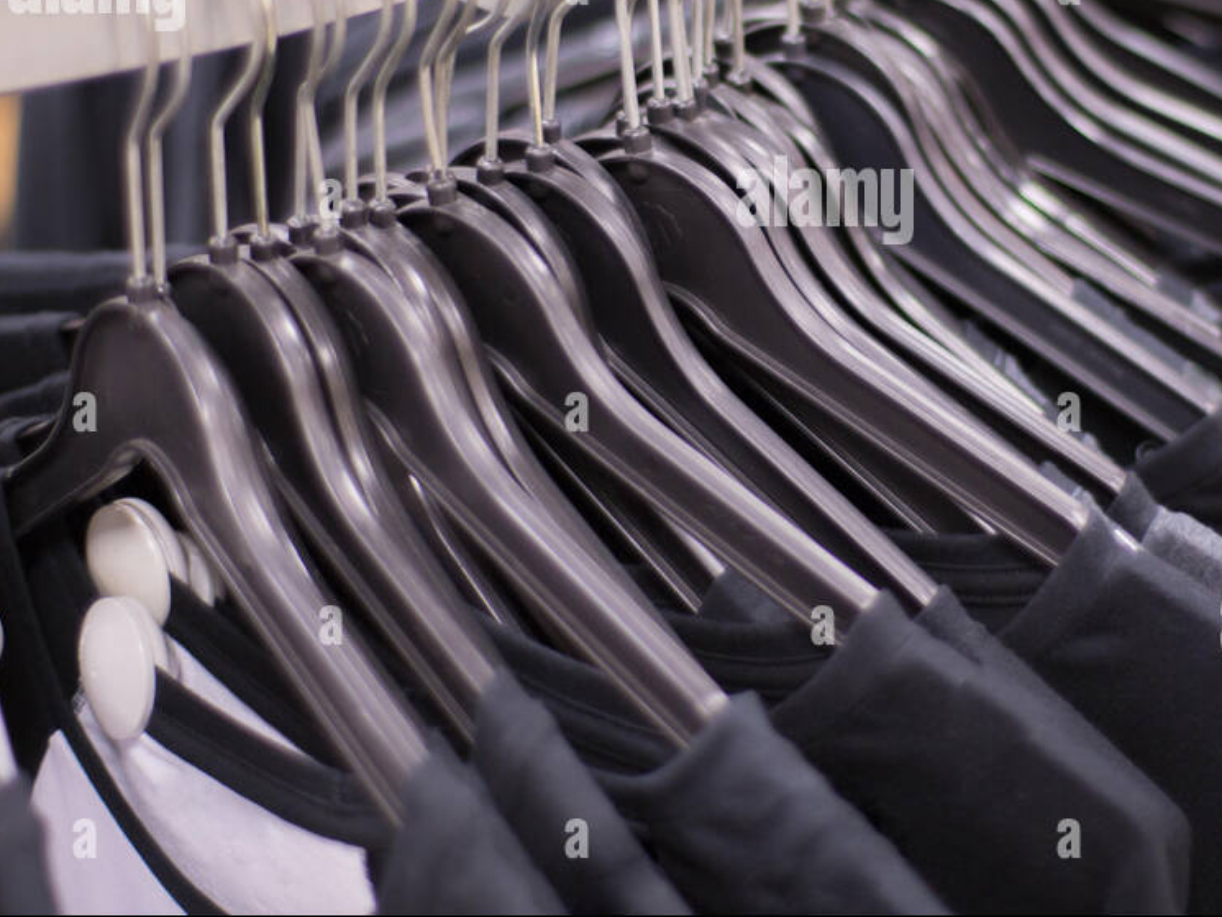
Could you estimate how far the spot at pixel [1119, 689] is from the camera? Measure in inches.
36.9 in
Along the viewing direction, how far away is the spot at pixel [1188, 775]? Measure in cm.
94.3 cm
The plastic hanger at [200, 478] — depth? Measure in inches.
35.2 in
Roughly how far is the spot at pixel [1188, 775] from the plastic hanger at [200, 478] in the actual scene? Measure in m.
0.333 m
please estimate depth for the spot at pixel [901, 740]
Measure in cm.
88.0 cm
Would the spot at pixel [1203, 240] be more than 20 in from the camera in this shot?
Yes
